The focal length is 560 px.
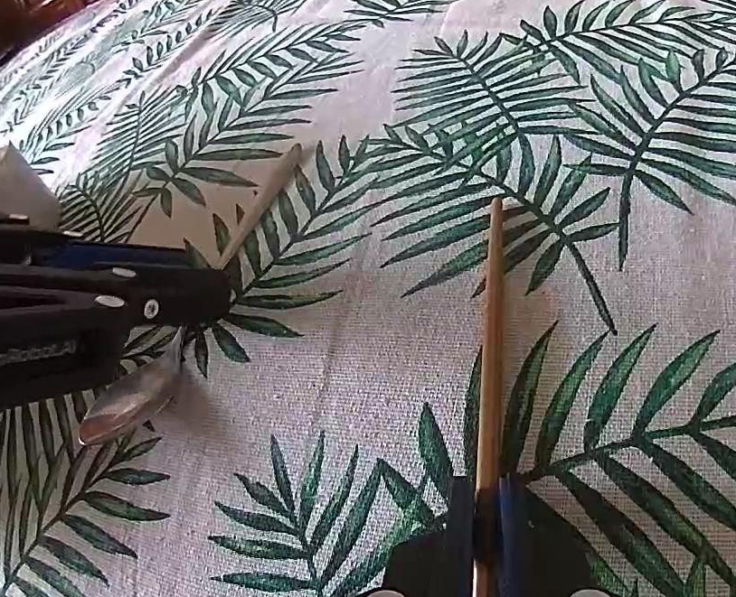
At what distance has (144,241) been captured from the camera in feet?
0.770

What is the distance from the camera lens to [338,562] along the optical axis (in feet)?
0.416

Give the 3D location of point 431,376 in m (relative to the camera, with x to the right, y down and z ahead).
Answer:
(0.017, 0.021, 0.149)

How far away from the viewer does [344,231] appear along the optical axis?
0.193m

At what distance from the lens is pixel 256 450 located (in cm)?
15.4

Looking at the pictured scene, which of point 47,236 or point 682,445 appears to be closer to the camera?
point 682,445

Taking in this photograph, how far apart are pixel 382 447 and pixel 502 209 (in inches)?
3.33

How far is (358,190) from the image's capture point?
0.205 m

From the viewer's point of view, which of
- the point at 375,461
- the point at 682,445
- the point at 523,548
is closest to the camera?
the point at 523,548

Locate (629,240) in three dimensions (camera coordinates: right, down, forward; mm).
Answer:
(78, -19, 154)

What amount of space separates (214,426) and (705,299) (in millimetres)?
149

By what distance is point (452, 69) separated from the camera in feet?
0.774

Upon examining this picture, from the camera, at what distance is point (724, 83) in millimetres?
186

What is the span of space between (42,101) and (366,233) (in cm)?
47.4

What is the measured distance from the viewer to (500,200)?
17.6cm

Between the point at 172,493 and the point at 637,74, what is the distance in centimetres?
23.4

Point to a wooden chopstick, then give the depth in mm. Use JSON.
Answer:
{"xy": [489, 340], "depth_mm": 144}

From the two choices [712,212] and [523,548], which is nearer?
[523,548]
